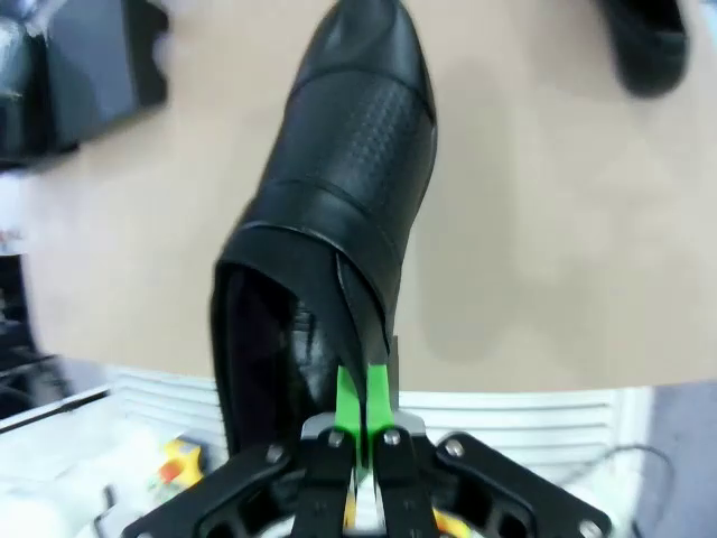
Operator: Between the spot at pixel <182, 249> and the spot at pixel <233, 271>, which is at greater depth? Answer in a sentence.
Robot: My answer is the spot at pixel <182, 249>.
Operator: Between the spot at pixel <63, 166> and the spot at pixel <168, 448>, which is at greater depth? Answer in a sentence.
Robot: My answer is the spot at pixel <168, 448>.
Operator: Between the spot at pixel <37, 334> and the spot at pixel <264, 259>, which is at greater depth? Answer in a sentence.
Robot: My answer is the spot at pixel <37, 334>.
Operator: What distance is the spot at pixel <27, 209> from the camera at (cm)? Tell me briefly.
Robot: About 66.9 centimetres.
